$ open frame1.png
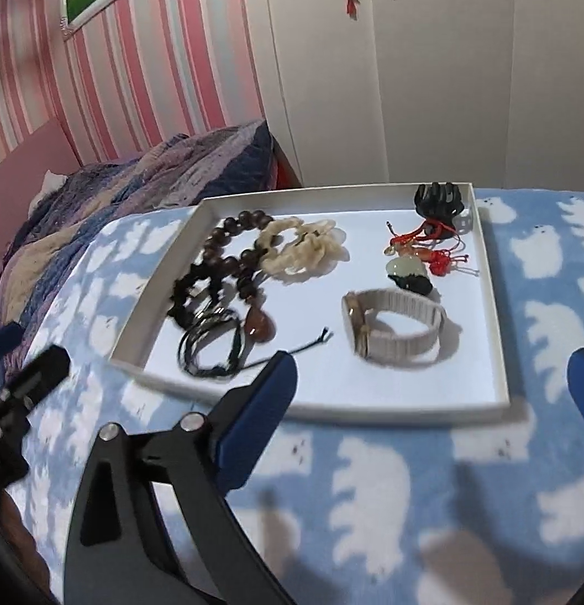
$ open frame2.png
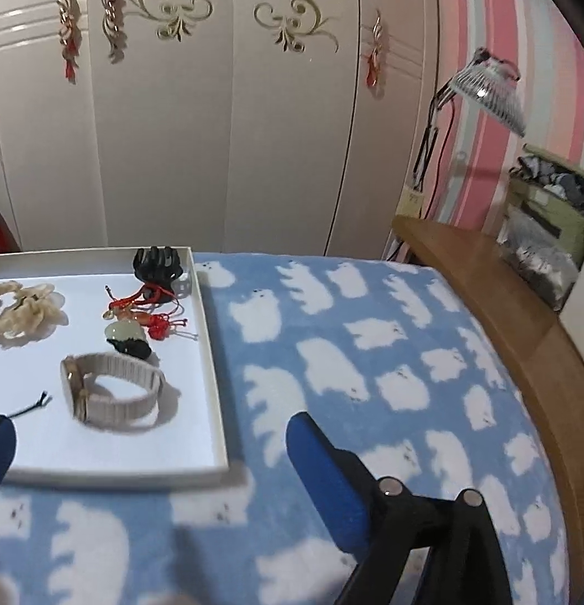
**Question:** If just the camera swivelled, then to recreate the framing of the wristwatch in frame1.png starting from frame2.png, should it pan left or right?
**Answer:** Left.

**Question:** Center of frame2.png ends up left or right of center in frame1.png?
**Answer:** Right.

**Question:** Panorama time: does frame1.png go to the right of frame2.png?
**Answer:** No.

